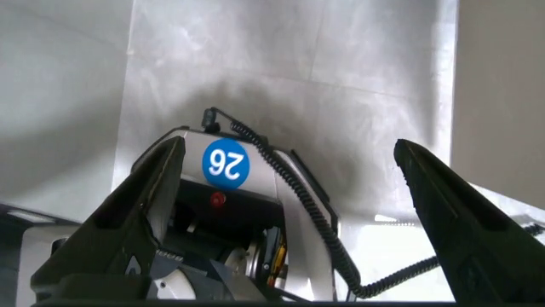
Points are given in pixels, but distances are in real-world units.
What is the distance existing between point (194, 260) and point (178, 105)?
19.88 inches

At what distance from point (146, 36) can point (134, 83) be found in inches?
5.81

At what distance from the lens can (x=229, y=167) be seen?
532 millimetres

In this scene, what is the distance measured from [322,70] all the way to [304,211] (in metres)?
0.388

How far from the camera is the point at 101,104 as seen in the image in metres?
0.911

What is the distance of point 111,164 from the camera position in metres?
0.922

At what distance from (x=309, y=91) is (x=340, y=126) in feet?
0.398

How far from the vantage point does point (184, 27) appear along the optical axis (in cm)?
81.0

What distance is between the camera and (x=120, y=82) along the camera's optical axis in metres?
0.894

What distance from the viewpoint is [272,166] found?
19.63 inches

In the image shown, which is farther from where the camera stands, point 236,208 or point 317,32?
point 317,32

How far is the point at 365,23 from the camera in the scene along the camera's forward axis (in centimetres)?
68.4

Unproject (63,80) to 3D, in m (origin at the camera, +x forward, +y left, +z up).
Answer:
(0.840, 0.627, 0.217)

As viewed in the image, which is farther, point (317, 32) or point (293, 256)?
point (317, 32)

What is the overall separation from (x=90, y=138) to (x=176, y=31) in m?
0.448

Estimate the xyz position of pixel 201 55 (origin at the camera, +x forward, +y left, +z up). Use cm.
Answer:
(80.1, 20.0, 27.9)

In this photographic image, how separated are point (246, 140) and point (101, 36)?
700 millimetres

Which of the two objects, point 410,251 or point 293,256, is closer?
point 293,256

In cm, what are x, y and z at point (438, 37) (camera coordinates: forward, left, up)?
(64.8, -38.8, 26.9)

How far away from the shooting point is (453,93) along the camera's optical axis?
652 mm

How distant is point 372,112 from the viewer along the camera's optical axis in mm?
702
